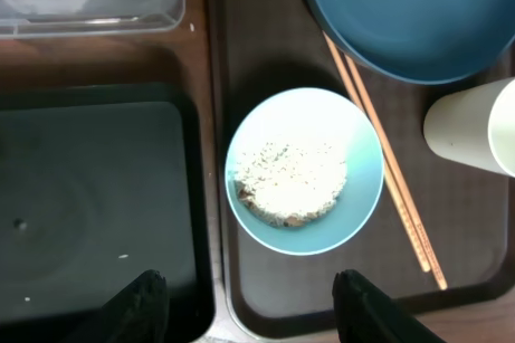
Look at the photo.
Question: Are my finger tips less than 50 centimetres off from the black tray located at (270,53)?
Answer: yes

Question: Determine whether the bowl located at (307,111) is positioned to the right of the gripper in the frame.
Answer: yes

